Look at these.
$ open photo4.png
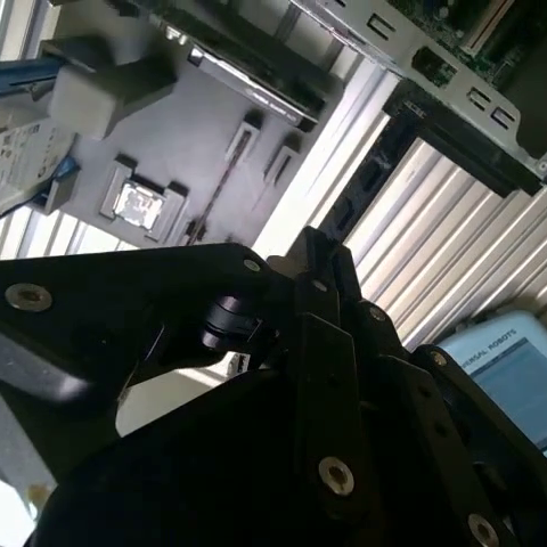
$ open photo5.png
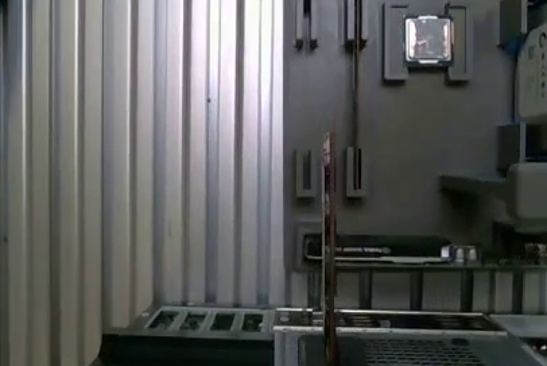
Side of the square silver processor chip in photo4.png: left.
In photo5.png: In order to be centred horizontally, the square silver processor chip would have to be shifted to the left.
